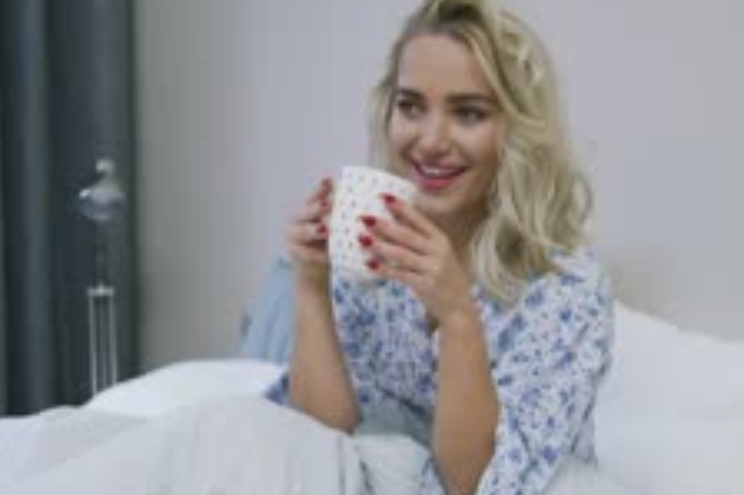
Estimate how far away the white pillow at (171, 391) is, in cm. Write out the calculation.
Opposite edges: (83, 406), (282, 369)
Physical span ~ 32.6 cm
Span in the image = sqrt((282 - 83)**2 + (406 - 369)**2) = 202 px
Focal length ~ 1210 px
Depth = focal length * physical span / span in the image = 1210 * 32.6 / 202 = 195.3 cm
